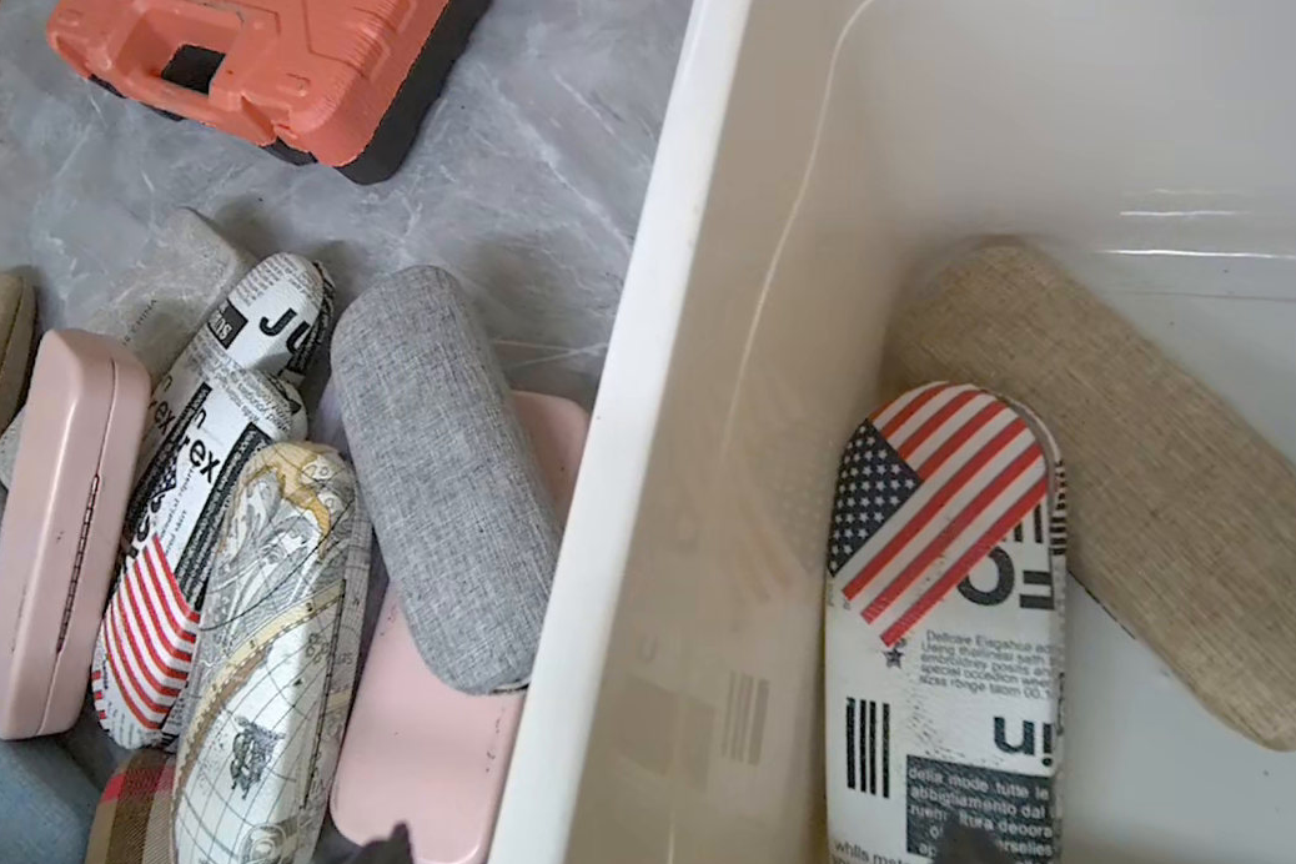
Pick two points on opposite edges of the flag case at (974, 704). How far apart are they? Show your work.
Physical span ~ 6.2 cm
Endpoints: (822, 701), (1058, 706)
Span in the image = sqrt((1058 - 822)**2 + (706 - 701)**2) = 236 px
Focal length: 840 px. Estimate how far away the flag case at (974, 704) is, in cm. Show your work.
Distance = focal length * physical span / span in the image = 840 * 6.2 / 236 = 22.1 cm
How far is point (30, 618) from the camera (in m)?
0.35
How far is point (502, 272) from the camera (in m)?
0.40
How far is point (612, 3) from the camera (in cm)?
43.0
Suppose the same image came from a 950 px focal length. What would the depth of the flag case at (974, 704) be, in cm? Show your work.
Distance = focal length * physical span / span in the image = 950 * 6.2 / 236 = 25.0 cm
